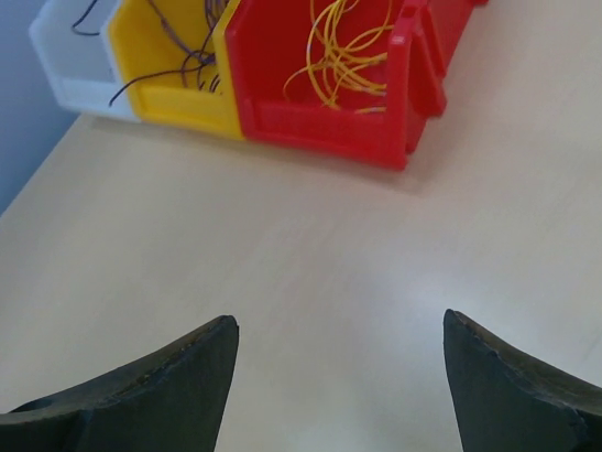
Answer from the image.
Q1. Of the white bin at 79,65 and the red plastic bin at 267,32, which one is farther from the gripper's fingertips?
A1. white bin

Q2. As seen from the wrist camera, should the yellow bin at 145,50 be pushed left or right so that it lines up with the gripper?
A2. right

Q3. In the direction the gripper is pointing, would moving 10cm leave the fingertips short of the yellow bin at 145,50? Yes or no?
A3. yes

